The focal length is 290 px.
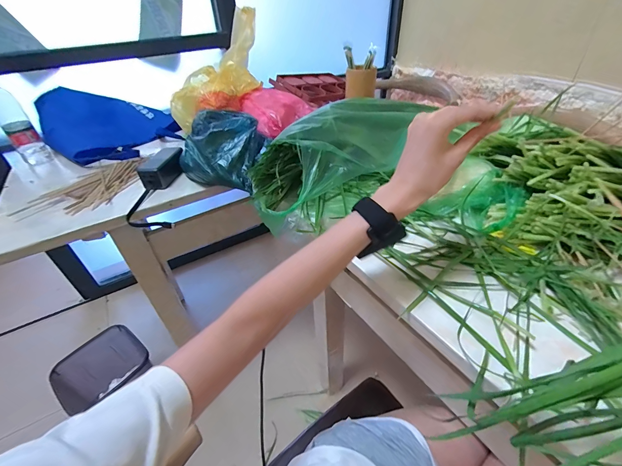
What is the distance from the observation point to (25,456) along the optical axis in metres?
0.18

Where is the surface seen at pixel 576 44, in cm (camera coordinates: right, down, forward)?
(96.4, -68.7, 107.0)

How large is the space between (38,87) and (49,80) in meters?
0.04

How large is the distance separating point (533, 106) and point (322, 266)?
140.2cm

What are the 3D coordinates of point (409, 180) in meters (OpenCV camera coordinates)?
(0.106, -0.057, 0.315)

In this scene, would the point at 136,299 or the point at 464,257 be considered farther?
the point at 136,299

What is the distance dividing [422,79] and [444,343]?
155.0 cm

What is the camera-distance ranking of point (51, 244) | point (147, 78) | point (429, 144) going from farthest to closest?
point (147, 78), point (51, 244), point (429, 144)

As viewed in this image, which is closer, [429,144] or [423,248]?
[429,144]

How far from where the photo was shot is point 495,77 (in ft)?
4.27

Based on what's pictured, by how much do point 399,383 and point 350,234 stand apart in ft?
3.16

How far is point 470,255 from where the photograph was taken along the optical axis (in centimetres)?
45.6

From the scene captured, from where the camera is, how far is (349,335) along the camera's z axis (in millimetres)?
1077

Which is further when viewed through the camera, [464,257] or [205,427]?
[205,427]

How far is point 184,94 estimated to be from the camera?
2.281 ft

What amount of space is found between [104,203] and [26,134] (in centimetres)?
44.5

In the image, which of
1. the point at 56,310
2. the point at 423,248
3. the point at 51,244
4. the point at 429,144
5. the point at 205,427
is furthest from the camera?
the point at 56,310

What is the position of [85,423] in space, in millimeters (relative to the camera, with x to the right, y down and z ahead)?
(-154, 130, 202)

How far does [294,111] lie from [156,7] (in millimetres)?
786

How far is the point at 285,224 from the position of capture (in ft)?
1.88

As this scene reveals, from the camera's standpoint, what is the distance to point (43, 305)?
1463mm

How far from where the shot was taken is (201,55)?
123.8 cm

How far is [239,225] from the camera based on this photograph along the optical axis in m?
0.82
